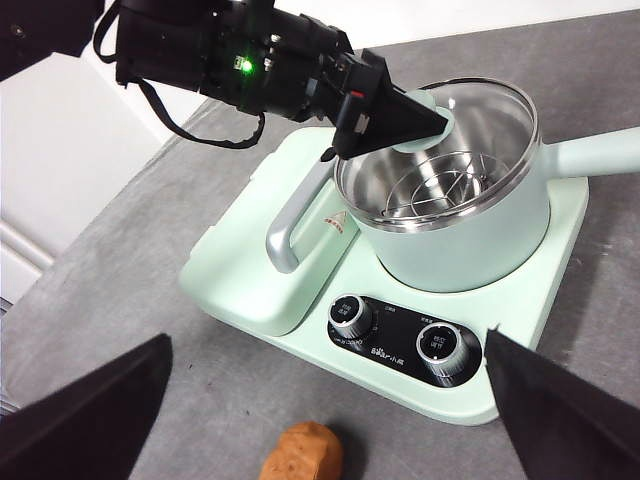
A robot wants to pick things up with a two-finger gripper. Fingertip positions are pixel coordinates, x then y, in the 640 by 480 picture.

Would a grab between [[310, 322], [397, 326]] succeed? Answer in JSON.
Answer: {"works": true}

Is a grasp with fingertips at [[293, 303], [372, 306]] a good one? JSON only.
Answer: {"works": false, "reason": "blocked"}

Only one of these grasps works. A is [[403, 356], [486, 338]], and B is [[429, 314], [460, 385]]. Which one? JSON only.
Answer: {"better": "A", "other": "blocked"}

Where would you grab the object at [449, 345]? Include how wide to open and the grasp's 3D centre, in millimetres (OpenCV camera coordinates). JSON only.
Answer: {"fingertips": [[412, 371], [482, 334]], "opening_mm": 56, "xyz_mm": [86, 83, 328]}

